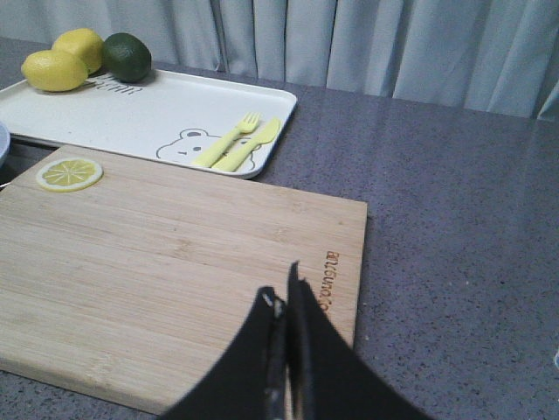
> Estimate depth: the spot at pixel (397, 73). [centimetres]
70.9 centimetres
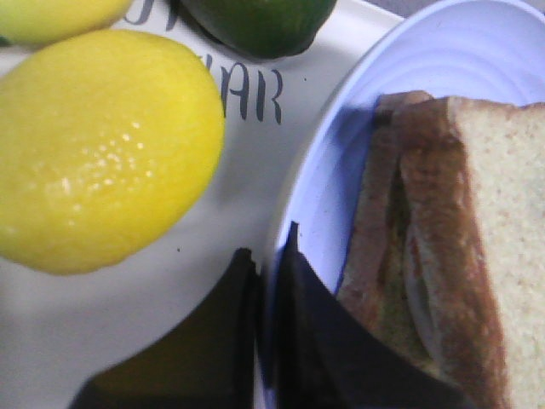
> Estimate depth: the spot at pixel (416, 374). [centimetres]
6.6 centimetres
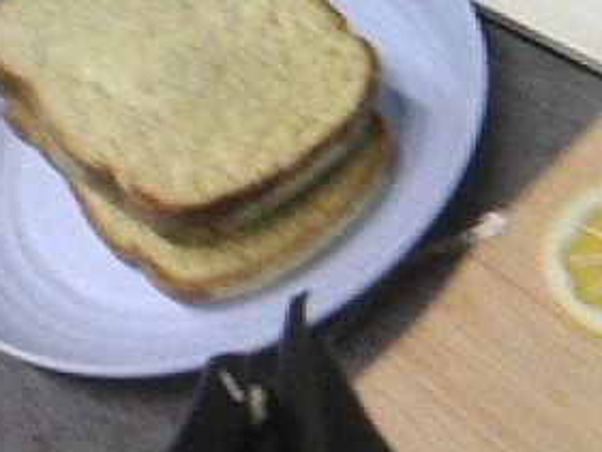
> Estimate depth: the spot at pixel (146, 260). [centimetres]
36.6 centimetres
